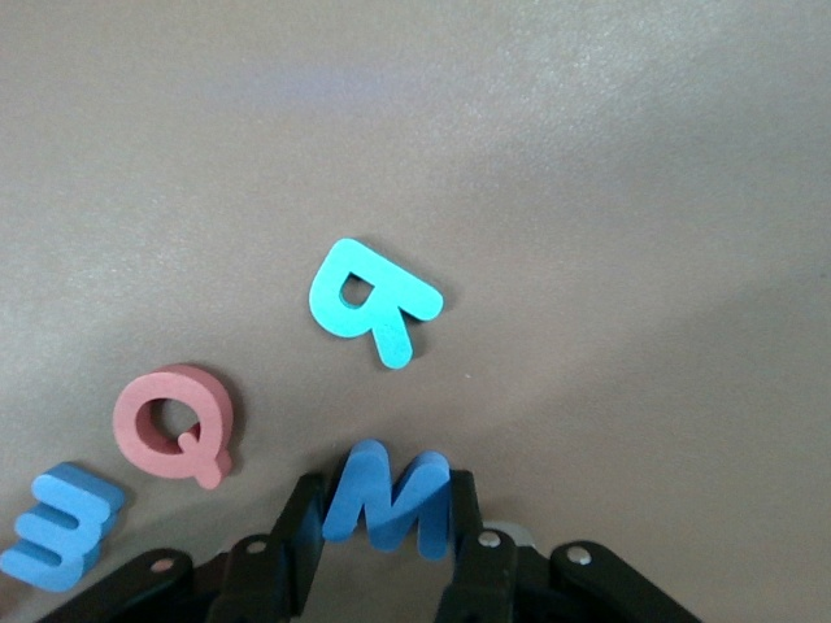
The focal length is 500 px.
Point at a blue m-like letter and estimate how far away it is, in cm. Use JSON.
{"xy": [57, 525], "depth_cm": 14.9}
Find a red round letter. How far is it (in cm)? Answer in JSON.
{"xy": [177, 422], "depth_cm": 15.1}
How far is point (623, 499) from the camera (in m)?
0.155
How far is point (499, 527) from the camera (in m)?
0.156
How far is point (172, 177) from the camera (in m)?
0.139
